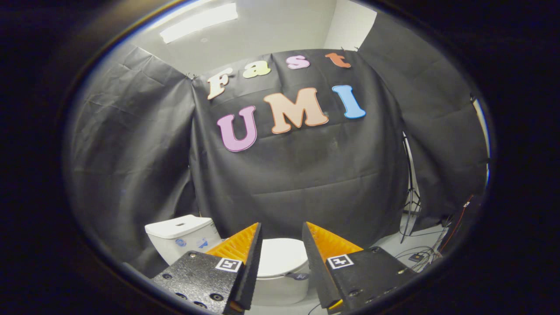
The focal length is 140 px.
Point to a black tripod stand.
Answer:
(410,193)

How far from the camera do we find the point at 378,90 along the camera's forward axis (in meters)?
0.684

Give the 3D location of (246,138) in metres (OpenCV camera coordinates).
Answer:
(-0.222, -0.156, 0.797)

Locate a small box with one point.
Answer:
[420,255]

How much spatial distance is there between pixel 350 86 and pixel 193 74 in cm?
166.8

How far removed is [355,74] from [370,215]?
108.8cm

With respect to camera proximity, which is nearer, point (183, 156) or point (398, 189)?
point (398, 189)

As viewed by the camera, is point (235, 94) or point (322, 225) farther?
point (235, 94)

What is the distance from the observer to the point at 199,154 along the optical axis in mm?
814

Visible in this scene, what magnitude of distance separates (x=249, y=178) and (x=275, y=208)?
0.761ft

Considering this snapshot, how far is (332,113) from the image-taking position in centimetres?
73.6

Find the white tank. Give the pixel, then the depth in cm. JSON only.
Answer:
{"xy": [181, 238], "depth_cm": 26.6}

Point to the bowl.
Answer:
(280, 289)

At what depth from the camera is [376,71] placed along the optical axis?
2.316 ft

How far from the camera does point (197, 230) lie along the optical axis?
34.6cm

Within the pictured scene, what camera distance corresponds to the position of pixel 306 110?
2.495 ft

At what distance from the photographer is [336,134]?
718 mm

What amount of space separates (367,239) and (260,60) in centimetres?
172.4

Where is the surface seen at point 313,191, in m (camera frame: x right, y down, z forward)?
(0.149, 0.178, 0.691)

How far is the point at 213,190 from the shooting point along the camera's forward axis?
78.2cm
